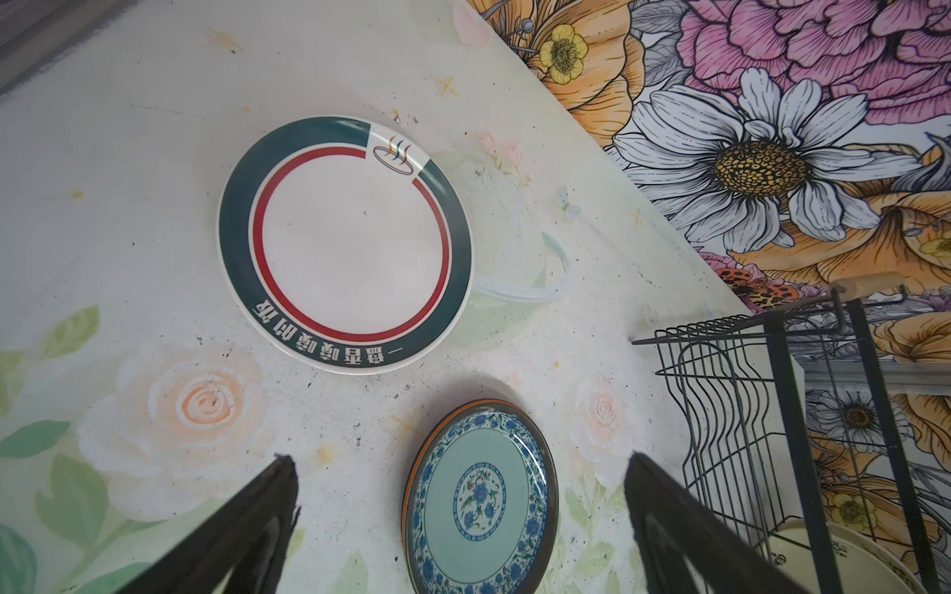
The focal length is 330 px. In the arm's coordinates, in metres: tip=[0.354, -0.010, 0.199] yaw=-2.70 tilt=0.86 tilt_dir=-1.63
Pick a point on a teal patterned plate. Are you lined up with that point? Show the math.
Teal patterned plate: at (481, 504)
Spot straight below the gripper: (338, 418)
Offset right in the picture ≈ 0.115 m
Offset up in the picture ≈ -0.068 m
Picture right, in the arm's axes = (cos(yaw), sin(yaw)) = (cos(-2.70), sin(-2.70)) = (-0.904, -0.427)
Picture up, in the arm's axes = (-sin(yaw), cos(yaw)) = (0.427, -0.904)
Move = offset right * picture right + offset up * picture up = 0.115 * (-0.904, -0.427) + (-0.068) * (0.427, -0.904) = (-0.133, 0.012) m
Target = tip + move = (0.354, -0.010) + (-0.133, 0.012) = (0.221, 0.002) m
Distance to move = sqrt((-0.133)^2 + 0.012^2) = 0.134 m
Lined up (within 0.02 m)? 0.134 >= 0.02, so no
